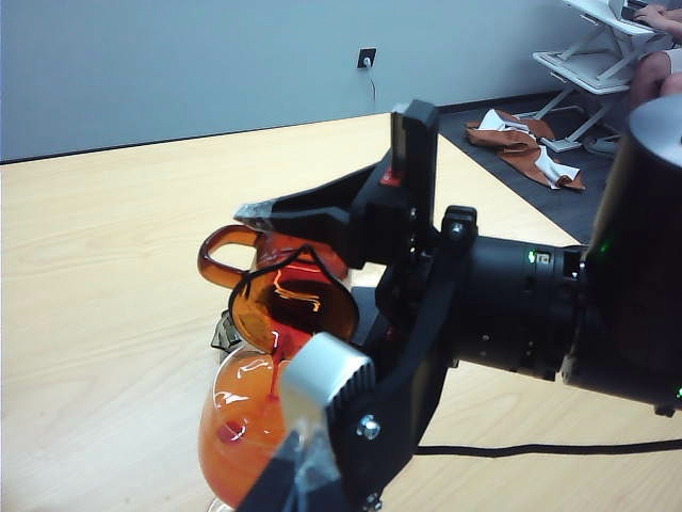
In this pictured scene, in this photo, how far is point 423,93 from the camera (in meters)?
2.773

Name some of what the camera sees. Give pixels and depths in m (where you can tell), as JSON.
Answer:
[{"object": "cup", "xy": [287, 299], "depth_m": 0.223}, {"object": "glass", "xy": [250, 426]}]

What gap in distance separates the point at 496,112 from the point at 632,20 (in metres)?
0.831

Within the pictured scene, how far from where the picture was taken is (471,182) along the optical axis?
846 millimetres

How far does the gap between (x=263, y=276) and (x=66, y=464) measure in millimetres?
304

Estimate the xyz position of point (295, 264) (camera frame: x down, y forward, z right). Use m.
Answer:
(0.003, 0.215, -0.024)

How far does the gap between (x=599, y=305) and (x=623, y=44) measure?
3222 mm

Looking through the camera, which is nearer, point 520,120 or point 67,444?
point 67,444

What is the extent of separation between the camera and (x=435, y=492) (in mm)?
434

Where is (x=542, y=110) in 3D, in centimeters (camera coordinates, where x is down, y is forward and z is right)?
(-97.7, 323.5, 128.3)

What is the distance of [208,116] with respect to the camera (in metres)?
2.093

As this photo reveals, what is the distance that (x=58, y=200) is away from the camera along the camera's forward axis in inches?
24.17

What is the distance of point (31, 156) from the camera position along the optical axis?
178.4 centimetres

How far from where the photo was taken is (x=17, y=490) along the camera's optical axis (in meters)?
0.371

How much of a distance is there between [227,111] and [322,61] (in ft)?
1.649

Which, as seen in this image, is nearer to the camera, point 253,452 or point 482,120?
point 253,452

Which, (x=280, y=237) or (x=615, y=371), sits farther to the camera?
(x=280, y=237)

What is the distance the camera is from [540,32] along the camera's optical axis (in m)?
3.022
